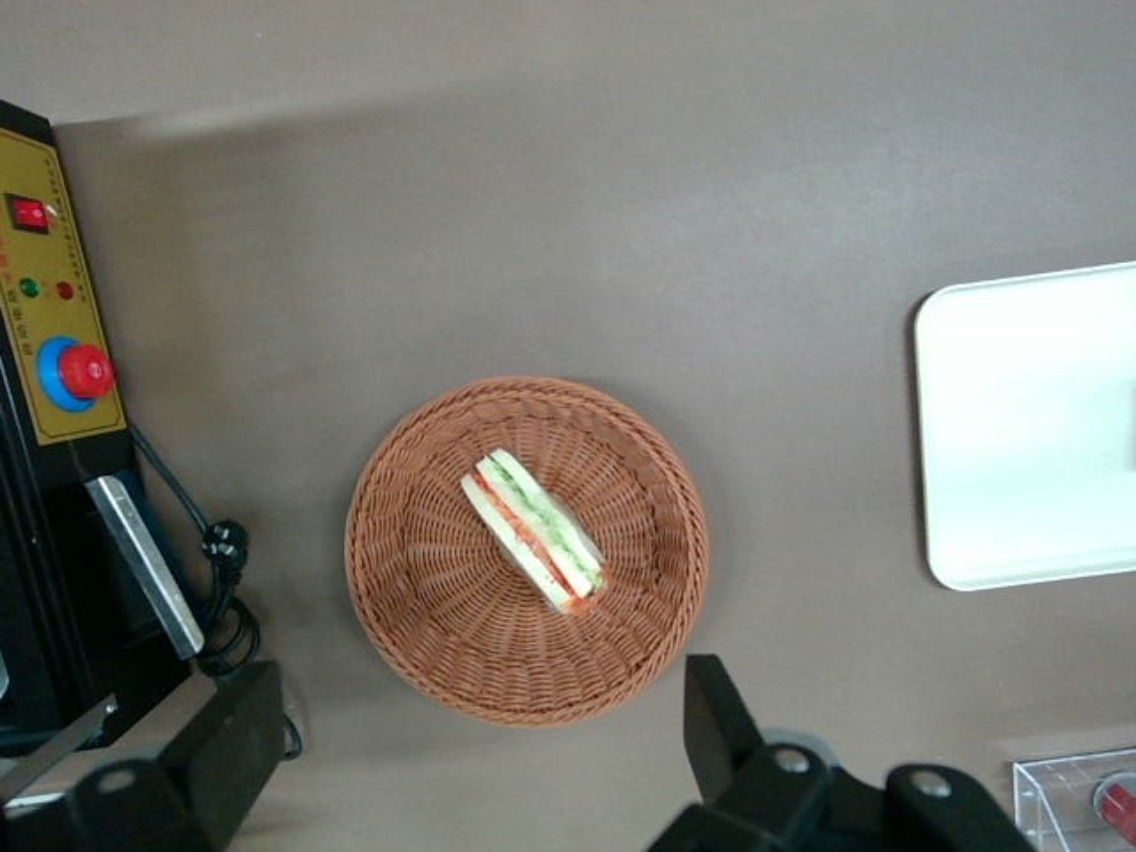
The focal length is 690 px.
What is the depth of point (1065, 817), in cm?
63.7
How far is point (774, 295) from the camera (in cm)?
57.4
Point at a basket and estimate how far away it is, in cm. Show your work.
Pixel: (426, 622)
Opposite edges: (345, 552), (707, 552)
Size in the image = 707 − 345 = 362 px
Physical size ≈ 28.7 cm
Distance = focal length × physical size ÷ size in the image = 690 × 28.7 ÷ 362 = 54.7 cm
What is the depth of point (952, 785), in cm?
9.5
